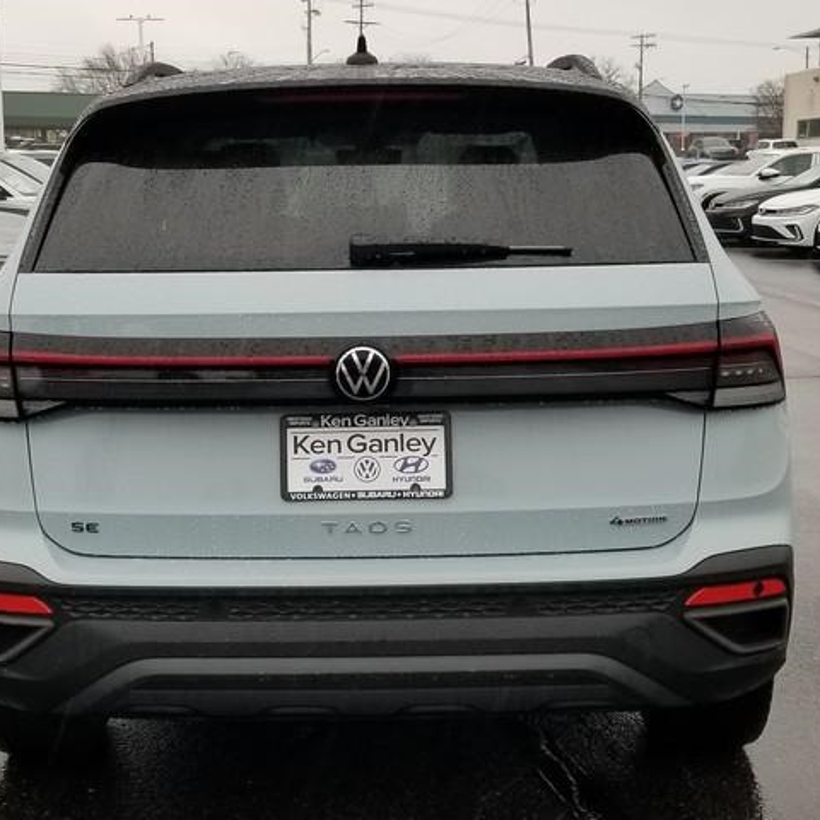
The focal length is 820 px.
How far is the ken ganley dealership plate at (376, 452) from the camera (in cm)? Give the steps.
Edge pixels: (280, 458), (450, 455)
True size ≈ 31.1 cm
Size in the image = sqrt((450 - 280)^2 + (458 - 455)^2) = 170 px
Depth = focal length * true size / size in the image = 820 * 31.1 / 170 = 150.0 cm
